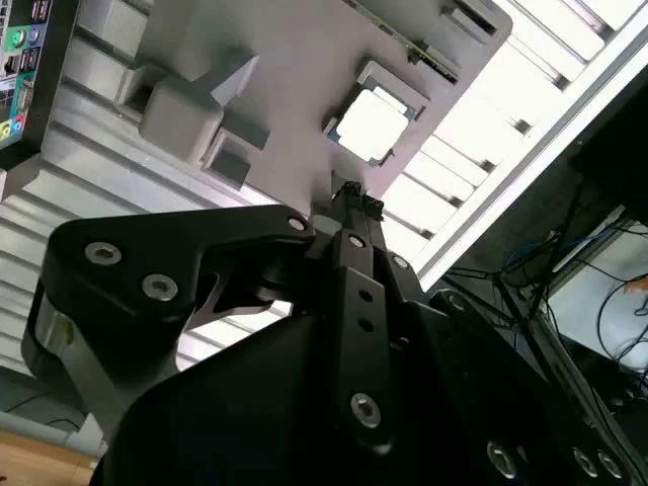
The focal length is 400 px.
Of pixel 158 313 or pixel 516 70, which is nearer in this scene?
pixel 158 313

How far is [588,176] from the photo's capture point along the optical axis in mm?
1171

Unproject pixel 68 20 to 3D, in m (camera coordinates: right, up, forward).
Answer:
(-0.171, 0.149, 0.268)

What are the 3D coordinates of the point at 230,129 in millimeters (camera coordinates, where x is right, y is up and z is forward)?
(-65, 79, 282)

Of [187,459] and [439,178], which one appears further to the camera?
[439,178]

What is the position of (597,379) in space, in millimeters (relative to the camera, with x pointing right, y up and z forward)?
(1140, -571, 1643)

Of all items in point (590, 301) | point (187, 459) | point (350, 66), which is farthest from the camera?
point (590, 301)

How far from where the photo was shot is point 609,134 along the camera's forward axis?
1132 mm

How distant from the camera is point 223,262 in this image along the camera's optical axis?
0.319 ft

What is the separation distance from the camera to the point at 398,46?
11.08 inches

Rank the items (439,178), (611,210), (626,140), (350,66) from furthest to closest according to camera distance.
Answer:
(626,140) > (611,210) > (439,178) > (350,66)

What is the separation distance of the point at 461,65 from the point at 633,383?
1.915m

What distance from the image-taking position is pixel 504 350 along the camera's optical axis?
0.105m

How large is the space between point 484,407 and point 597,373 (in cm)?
196.4

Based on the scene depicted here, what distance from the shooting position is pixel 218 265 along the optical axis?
0.096 meters

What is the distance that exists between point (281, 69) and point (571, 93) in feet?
0.722

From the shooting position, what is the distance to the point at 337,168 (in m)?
0.332

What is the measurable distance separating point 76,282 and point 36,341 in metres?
0.024

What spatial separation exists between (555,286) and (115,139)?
4.418ft

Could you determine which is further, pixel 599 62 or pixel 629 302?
pixel 629 302

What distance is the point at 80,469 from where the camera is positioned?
79.4 centimetres

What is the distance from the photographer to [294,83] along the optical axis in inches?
11.68

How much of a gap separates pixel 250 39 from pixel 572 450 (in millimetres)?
291
